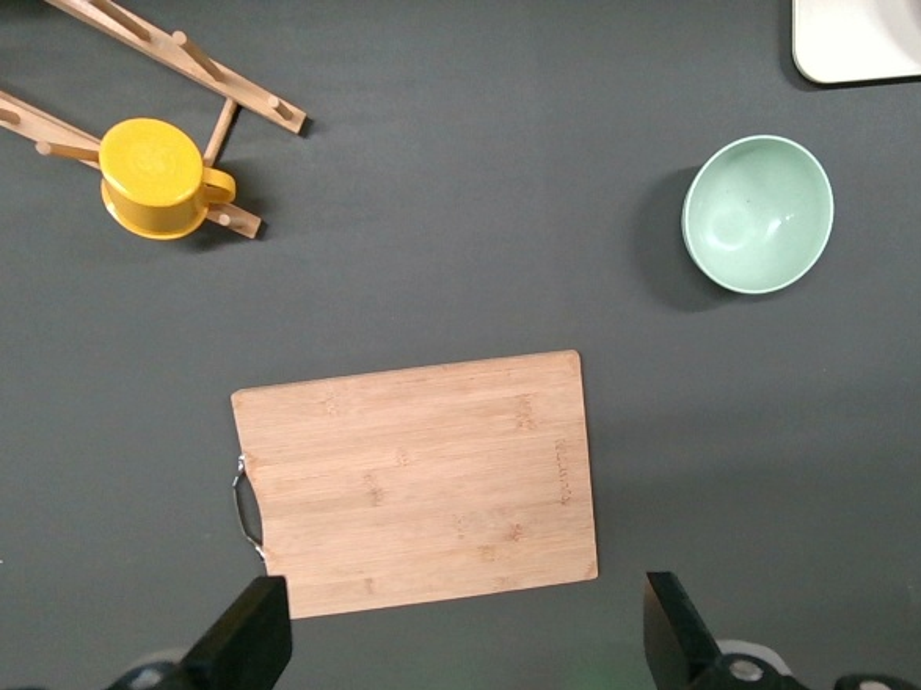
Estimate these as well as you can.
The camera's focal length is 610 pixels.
### Looking at the gripper, is the wooden cutting board at (413, 485) off to its left or its right? Reply in plain English.
I'm going with left.

### How far does the wooden cutting board at (413, 485) lie from the point of view of this shot, in millimetres? Reply in plain English.
The depth is 597 millimeters.

